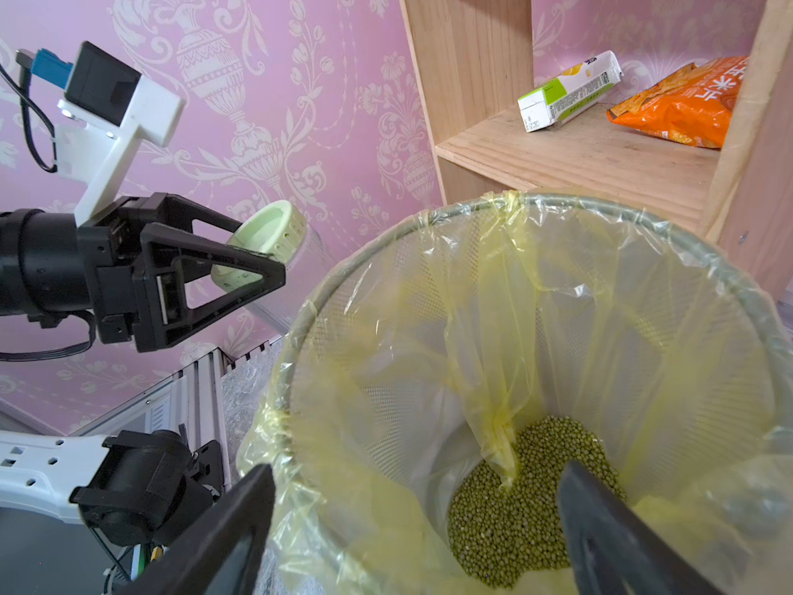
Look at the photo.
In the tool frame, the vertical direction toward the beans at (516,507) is down.
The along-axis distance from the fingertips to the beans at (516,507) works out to 13.6 cm.
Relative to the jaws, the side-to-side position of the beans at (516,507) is 9.8 cm right.
